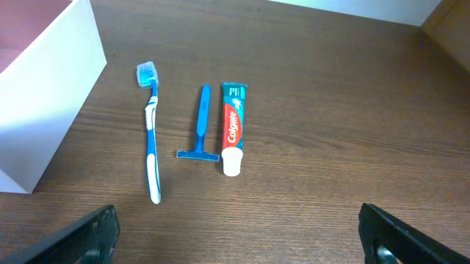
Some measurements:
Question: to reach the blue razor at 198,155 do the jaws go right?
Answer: no

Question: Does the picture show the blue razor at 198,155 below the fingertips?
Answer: No.

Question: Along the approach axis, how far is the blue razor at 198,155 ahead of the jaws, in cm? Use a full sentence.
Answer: Only counting the approach direction, the blue razor at 198,155 is forward of the fingertip plane by 14.6 cm.

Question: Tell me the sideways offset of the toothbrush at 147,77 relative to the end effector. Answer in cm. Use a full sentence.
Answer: I need to move sideways to line up with the toothbrush at 147,77, and the move is 11.0 cm left.

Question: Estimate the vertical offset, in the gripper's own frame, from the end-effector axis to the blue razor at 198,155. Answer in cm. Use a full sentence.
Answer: For the arm to point straight at the blue razor at 198,155, its up/down shift in gripper coordinates is 5.6 cm down.

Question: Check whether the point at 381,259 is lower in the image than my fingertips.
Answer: Yes.

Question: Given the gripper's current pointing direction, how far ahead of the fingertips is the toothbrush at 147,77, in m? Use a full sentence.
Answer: Depth-wise, along the approach, the toothbrush at 147,77 lies in front of the fingers by 0.232 m.

